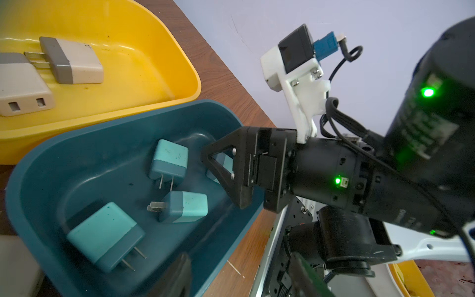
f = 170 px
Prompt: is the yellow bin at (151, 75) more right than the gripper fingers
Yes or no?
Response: no

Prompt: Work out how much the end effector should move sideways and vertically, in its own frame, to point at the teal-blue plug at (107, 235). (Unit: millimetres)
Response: left 112 / down 30

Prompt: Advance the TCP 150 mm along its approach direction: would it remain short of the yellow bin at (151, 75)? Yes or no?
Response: yes

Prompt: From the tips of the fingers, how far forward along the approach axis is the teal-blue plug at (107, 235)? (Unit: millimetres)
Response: 39

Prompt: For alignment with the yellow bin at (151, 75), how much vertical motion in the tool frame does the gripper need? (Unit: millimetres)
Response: up 82

